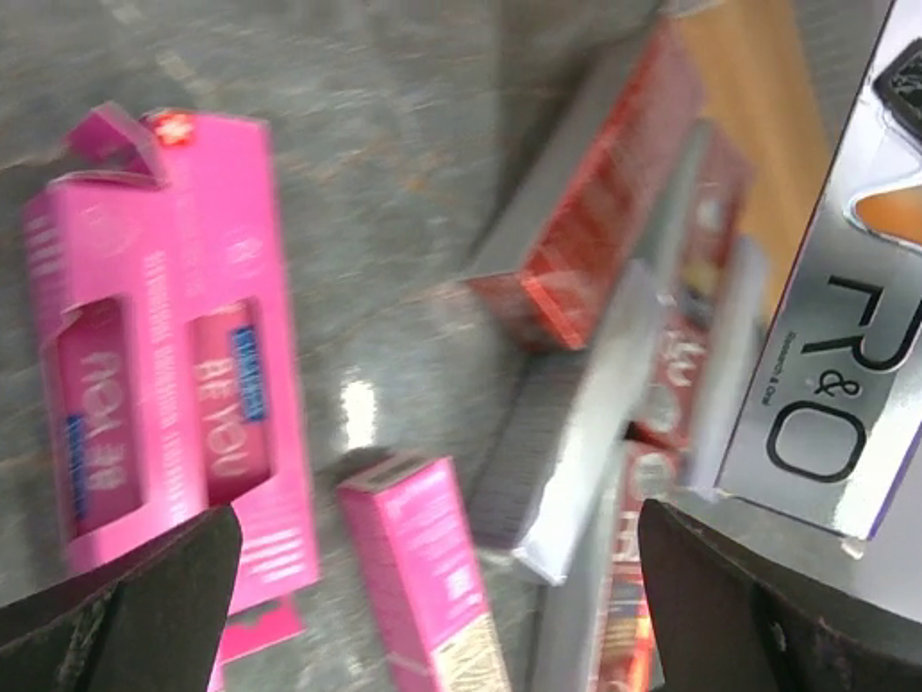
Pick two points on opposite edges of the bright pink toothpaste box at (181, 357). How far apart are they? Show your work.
True size ≈ 7.8 cm
Opposite edges: (44, 375), (294, 343)
Size in pixels = √((294 - 44)² + (375 - 343)²) = 252 px
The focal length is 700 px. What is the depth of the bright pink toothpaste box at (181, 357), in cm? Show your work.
Distance = focal length · true size / size in pixels = 700 · 7.8 / 252 = 21.7 cm
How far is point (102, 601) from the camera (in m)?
0.092
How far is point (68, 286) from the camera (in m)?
0.189
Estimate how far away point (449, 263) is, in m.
0.332
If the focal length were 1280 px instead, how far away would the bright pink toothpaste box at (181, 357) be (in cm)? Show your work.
Distance = focal length · true size / size in pixels = 1280 · 7.8 / 252 = 39.6 cm
